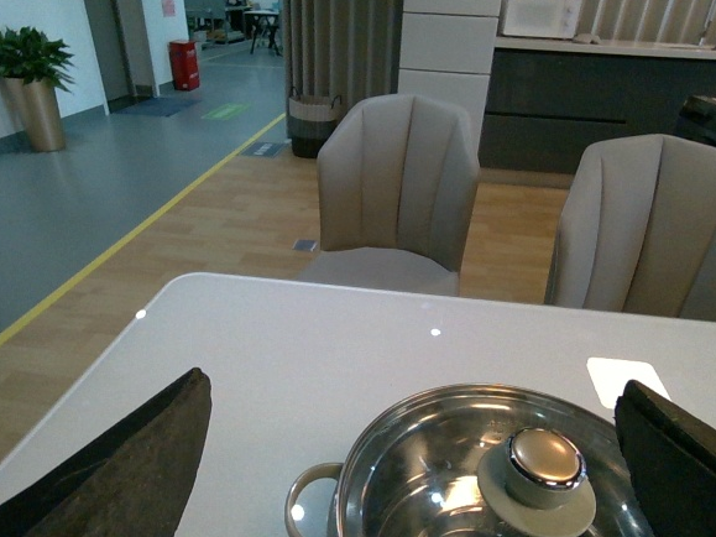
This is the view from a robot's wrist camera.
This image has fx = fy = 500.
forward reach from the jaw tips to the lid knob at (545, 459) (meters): 0.118
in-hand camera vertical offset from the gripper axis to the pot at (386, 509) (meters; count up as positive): -0.250
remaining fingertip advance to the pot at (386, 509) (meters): 0.152
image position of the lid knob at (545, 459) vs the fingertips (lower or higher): lower
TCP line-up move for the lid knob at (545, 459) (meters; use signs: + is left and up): (-0.095, -0.158)
